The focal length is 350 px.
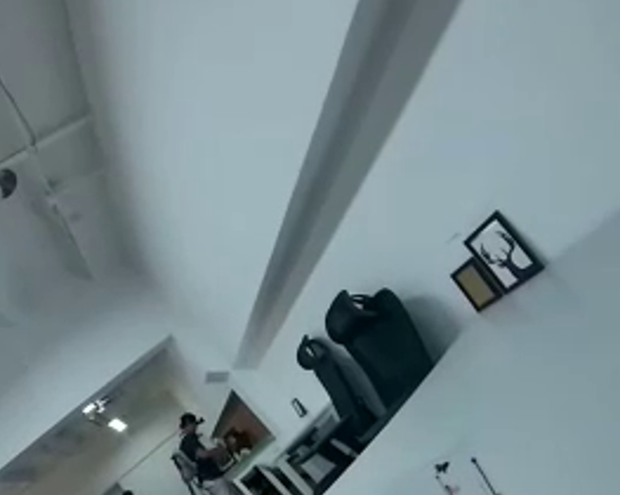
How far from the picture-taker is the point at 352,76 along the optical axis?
0.978 meters

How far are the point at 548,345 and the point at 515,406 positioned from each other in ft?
0.440

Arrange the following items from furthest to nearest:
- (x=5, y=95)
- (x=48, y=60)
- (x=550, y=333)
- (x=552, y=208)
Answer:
(x=48, y=60), (x=5, y=95), (x=552, y=208), (x=550, y=333)

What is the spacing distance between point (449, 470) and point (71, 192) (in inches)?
108.44

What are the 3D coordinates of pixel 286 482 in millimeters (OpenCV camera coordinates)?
(-129, 1707, 2242)

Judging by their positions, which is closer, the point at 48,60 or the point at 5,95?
the point at 5,95

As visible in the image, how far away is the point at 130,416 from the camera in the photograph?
389.6 cm

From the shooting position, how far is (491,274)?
102.8cm

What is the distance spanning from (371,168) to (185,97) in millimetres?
762

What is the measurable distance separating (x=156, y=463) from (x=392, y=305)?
405.7 centimetres

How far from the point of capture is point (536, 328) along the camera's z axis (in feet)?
2.023

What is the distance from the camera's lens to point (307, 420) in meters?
2.388

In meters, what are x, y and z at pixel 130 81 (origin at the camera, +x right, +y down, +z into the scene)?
(-0.768, -0.801, 1.532)

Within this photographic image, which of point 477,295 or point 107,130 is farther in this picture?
point 107,130

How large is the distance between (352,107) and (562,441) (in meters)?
0.982

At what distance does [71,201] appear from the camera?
7.563 feet

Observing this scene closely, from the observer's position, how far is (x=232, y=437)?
3972 millimetres

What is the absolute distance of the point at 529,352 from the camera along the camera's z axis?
561mm

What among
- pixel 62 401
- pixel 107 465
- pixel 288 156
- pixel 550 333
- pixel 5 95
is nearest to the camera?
pixel 550 333

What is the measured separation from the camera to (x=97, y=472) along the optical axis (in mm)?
3317

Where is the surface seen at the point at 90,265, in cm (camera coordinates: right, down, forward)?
(-193.3, 6.4, 286.5)

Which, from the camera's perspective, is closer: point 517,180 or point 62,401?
point 517,180

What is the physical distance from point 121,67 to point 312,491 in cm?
240.3
